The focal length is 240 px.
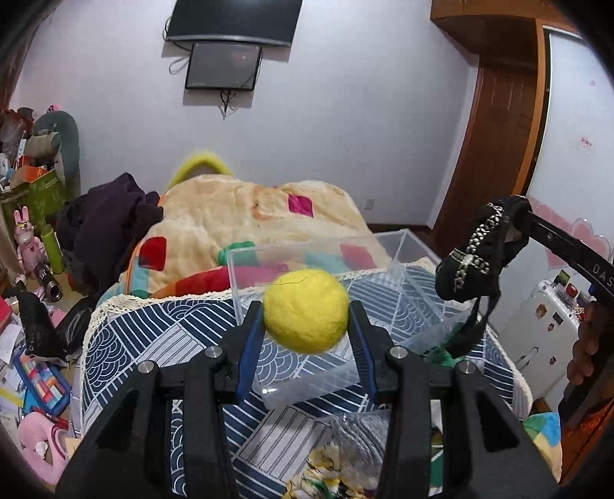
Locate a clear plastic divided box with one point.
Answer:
(314,246)

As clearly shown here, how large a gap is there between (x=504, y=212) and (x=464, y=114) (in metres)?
2.384

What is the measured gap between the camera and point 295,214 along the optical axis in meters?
0.686

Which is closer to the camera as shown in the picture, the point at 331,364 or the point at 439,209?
the point at 331,364

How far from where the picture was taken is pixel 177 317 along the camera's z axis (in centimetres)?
24.6

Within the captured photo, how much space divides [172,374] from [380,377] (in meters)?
0.071

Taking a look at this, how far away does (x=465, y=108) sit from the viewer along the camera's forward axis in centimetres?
157.4

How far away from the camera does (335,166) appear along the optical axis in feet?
5.174

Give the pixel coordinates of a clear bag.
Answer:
[356, 434]

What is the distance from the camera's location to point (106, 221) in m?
0.416

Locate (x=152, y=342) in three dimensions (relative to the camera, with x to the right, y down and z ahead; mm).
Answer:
(-174, 106, 208)

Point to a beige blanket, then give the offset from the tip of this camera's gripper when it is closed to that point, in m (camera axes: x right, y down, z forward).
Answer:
(230,215), offset (-0.212, -0.125, 0.496)

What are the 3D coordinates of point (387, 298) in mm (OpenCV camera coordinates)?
(113, 71, 313)

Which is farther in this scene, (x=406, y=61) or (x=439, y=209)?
(x=439, y=209)

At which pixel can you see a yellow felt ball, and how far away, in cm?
(305,310), 10.0 cm

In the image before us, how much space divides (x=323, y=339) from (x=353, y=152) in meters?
1.656

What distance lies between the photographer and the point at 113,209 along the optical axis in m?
0.437

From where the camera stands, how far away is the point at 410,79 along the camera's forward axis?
1325mm

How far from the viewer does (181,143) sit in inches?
44.86

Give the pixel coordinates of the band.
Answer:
[475,253]

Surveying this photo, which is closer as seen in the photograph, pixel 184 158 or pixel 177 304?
pixel 177 304

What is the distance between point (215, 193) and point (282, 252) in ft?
1.605

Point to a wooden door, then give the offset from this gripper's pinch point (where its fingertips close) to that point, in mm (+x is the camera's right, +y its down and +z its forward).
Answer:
(494, 146), offset (1600, -903, 1265)
